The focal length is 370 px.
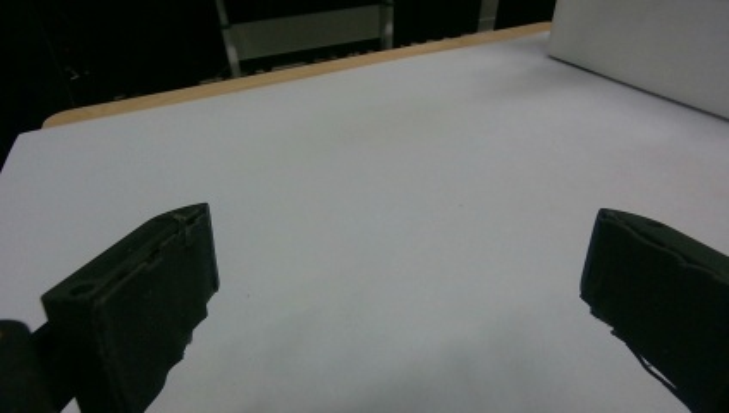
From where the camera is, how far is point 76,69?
5.018 ft

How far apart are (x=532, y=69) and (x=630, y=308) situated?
0.430 meters

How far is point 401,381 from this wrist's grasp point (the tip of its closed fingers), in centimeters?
8.8

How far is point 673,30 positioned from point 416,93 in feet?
0.783

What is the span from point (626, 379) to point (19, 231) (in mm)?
350

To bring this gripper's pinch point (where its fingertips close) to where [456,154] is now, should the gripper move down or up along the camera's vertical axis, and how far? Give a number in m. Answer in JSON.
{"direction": "up", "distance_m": 0.044}

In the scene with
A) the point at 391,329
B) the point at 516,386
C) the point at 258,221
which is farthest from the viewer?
the point at 258,221

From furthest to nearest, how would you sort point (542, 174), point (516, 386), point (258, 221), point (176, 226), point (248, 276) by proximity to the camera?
point (542, 174) → point (258, 221) → point (248, 276) → point (516, 386) → point (176, 226)

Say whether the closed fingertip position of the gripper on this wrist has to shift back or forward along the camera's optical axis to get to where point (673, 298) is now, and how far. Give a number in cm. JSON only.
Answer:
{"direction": "back", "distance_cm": 4.4}

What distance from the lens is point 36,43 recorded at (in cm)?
103.2

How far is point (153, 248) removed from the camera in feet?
0.226

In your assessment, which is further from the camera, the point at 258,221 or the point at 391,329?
the point at 258,221

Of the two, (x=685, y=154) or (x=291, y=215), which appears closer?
(x=291, y=215)

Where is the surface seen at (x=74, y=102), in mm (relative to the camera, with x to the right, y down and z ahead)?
(-913, -330, 1165)

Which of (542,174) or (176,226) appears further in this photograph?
(542,174)

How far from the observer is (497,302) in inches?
7.50

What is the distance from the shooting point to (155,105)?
0.422 meters

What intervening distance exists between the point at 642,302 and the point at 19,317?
0.260 metres

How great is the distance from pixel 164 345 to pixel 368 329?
0.122 metres

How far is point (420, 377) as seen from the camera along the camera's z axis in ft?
0.530

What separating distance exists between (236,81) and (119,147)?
0.196 meters

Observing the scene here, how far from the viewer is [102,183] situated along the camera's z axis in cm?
27.9

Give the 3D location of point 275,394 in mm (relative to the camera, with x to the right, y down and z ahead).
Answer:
(-37, 79, 157)

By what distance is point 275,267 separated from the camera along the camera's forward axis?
0.211 metres

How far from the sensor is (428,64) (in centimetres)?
46.3

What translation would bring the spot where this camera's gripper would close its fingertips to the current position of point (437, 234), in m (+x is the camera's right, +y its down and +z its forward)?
(0.035, 0.015, 0.117)

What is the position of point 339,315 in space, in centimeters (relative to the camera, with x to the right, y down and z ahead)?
(-1.3, 5.4, 18.7)
